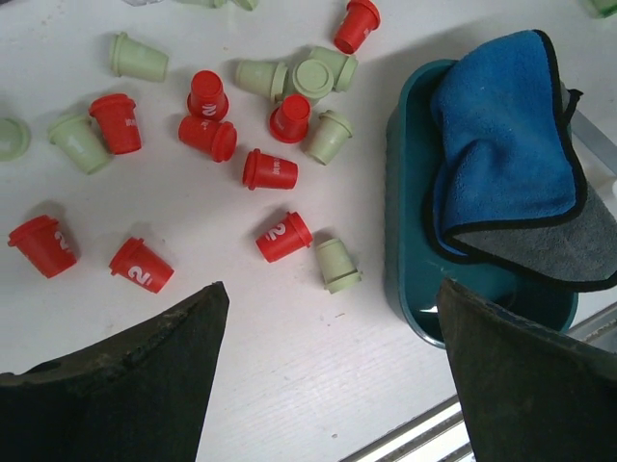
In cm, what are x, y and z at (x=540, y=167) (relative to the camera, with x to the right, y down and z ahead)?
(19.3, -5.4, 31.3)

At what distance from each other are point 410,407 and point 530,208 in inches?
8.21

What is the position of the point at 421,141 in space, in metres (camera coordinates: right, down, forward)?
(0.113, -0.092, 0.378)

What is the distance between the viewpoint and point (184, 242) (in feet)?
1.08

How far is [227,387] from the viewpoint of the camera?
0.33 metres

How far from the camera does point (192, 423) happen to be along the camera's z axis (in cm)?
11.5

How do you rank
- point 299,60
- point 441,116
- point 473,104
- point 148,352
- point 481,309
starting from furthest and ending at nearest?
point 299,60, point 441,116, point 473,104, point 481,309, point 148,352

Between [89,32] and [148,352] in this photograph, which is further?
[89,32]

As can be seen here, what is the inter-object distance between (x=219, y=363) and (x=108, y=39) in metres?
0.30

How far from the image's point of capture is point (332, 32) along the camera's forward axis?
376 mm

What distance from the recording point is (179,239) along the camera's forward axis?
0.33 metres

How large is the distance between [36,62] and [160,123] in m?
0.12

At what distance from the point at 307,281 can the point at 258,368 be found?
87 mm

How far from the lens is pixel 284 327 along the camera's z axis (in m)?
0.34

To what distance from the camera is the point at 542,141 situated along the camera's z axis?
0.31 metres

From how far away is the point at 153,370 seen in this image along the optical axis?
0.293ft

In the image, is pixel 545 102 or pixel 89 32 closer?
pixel 545 102

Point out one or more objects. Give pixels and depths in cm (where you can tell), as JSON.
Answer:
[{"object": "storage basket", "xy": [405, 242]}, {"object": "blue cloth", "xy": [501, 115], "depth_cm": 30.8}, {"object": "coffee capsules", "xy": [272, 170], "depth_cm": 32.2}]
